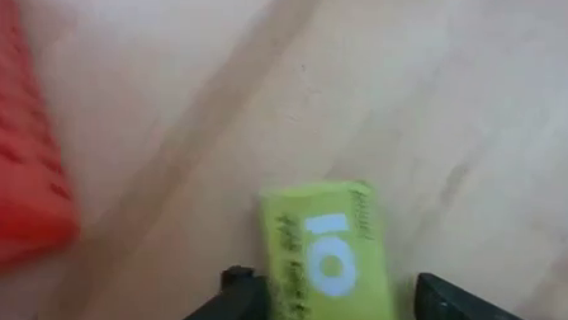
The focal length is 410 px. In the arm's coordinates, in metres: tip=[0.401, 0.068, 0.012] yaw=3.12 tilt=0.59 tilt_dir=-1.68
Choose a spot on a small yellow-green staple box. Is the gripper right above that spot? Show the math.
Small yellow-green staple box: pixel (331, 291)
Going straight down, the gripper lands at: (343, 290)
Gap right in the picture ≈ -0.004 m
Gap up in the picture ≈ -0.001 m
Picture right, in the arm's axes = (cos(yaw), sin(yaw)) = (cos(3.12), sin(3.12)) = (-1.000, 0.022)
Picture up, in the arm's axes = (-sin(yaw), cos(yaw)) = (-0.022, -1.000)
Move = gap right · picture right + gap up · picture up = -0.004 · (-1.000, 0.022) + (-0.001) · (-0.022, -1.000) = (0.004, 0.001) m
New position = tip + move = (0.401, 0.068) + (0.004, 0.001) = (0.405, 0.069) m
Length of the move = √(0.004² + 0.001²) = 0.004 m
Lined up (within 0.02 m)? 0.004 < 0.02, so yes
